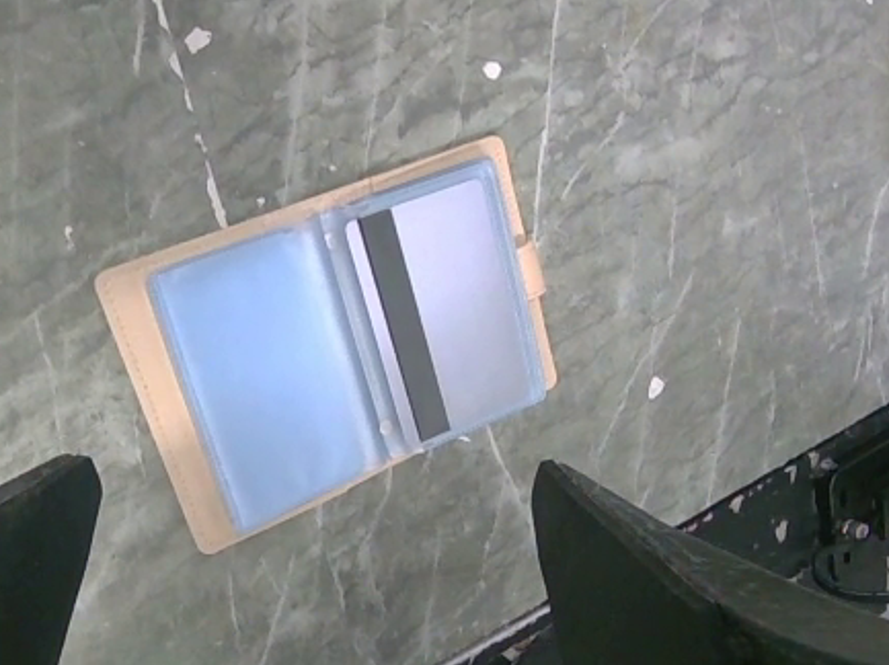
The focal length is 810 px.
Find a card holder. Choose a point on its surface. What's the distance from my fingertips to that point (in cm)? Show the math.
Where the fingertips would meet: pixel (351, 480), depth ~ 14.9 cm
Card holder: pixel (308, 343), depth ~ 27.6 cm
Ahead = object depth - fingertip depth = 27.6 - 14.9 = 12.7 cm
Right of the fingertips ~ -1.4 cm
Down from the fingertips ~ -3.1 cm
Distance = sqrt(ahead**2 + right**2 + down**2) = sqrt(12.7**2 + (-1.4)**2 + (-3.1)**2) = 13.1 cm
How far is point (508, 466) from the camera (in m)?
0.335
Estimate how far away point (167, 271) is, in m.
0.251
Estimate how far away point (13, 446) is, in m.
0.250
